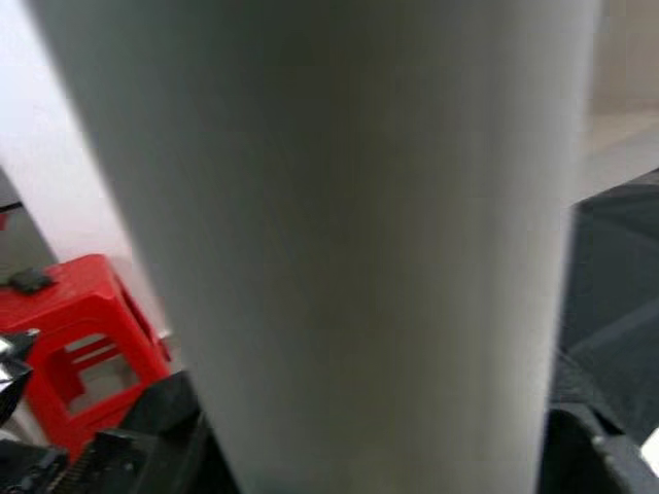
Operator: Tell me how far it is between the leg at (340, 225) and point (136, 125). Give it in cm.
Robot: 2.4
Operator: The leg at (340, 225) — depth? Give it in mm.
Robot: 44
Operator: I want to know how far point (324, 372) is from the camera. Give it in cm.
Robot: 5.1
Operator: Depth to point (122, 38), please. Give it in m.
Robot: 0.040
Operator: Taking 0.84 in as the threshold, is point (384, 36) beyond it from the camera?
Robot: yes
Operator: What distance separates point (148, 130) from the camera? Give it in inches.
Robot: 1.7
